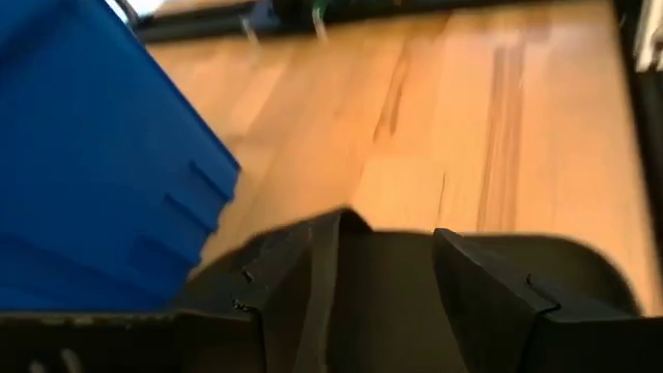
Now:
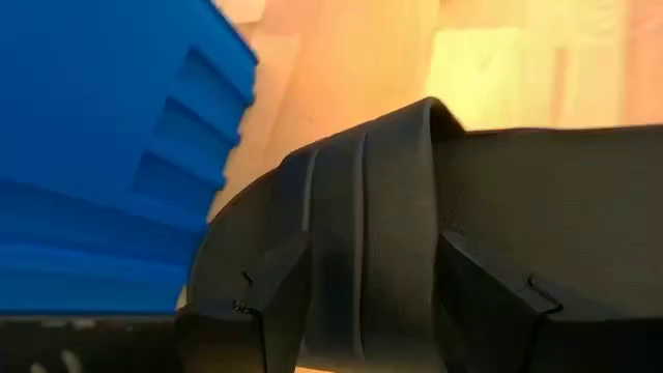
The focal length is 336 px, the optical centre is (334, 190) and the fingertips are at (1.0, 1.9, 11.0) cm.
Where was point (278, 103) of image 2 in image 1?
[251, 199]
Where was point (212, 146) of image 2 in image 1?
[193, 231]
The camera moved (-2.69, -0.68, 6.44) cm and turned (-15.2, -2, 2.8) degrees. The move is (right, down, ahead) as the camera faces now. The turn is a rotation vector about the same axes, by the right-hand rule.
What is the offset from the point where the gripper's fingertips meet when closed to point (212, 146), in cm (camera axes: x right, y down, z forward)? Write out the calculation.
In image 1: (193, 231)
Lens distortion: small
Corrected for the turn = (193, 231) rotated by (15.2, 2, -2.8) degrees = (207, 148)
Parallax in x = 207 - 212 = -5 px, too small to triangulate
Depth by eye ≈ 19.6 cm
Right of the camera = (x - centre x) · depth / focal length = (212 - 334) · 19.6 / 336 = -7.1 cm
Down from the camera = (y - centre y) · depth / focal length = (146 - 190) · 19.6 / 336 = -2.6 cm
Offset = (right, down, depth) - fingertips = (-7.1, -2.6, 19.6) - (1.0, 1.9, 11.0) = (-8.1, -4.5, 8.6) cm
Between the fingers? no
